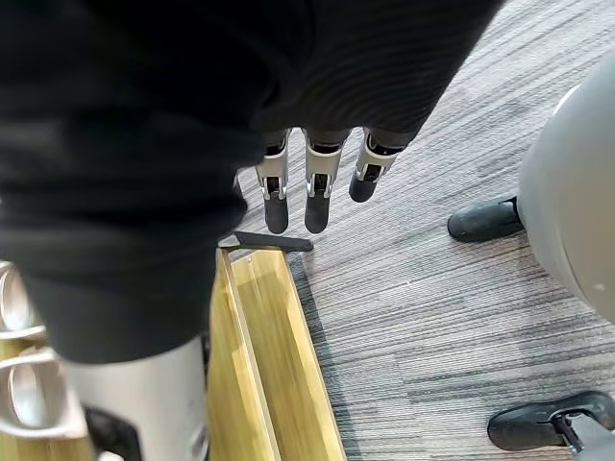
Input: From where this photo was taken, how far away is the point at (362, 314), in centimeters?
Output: Approximately 63.9 cm
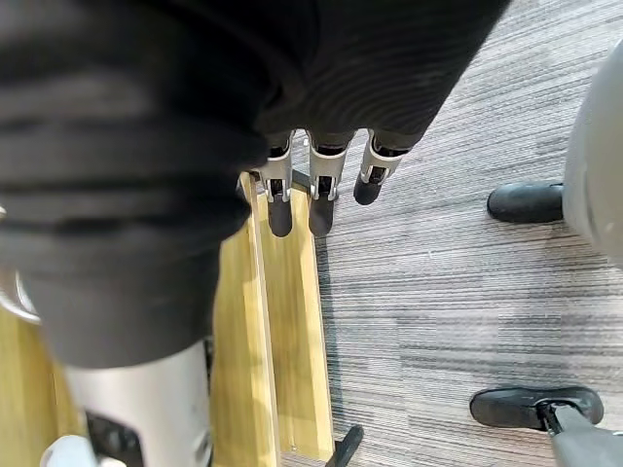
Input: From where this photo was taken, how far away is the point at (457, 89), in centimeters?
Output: Approximately 54.4 cm
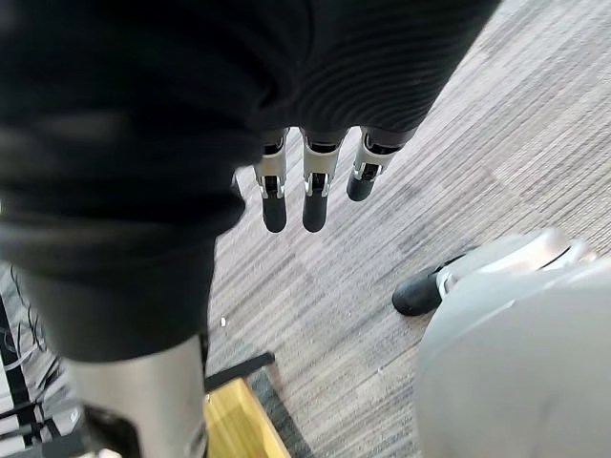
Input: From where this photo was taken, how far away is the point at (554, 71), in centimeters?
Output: Approximately 48.6 cm
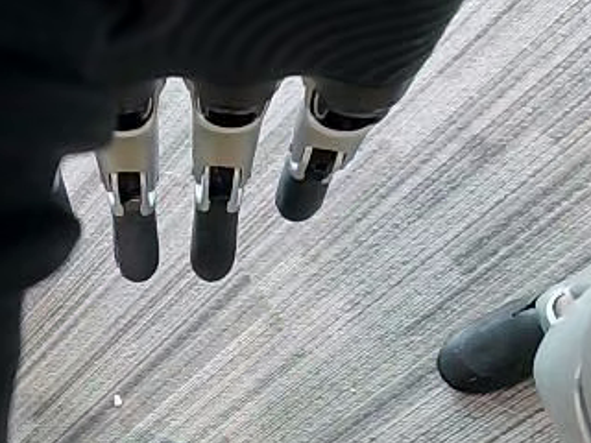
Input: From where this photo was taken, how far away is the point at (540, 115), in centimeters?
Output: Approximately 61.1 cm
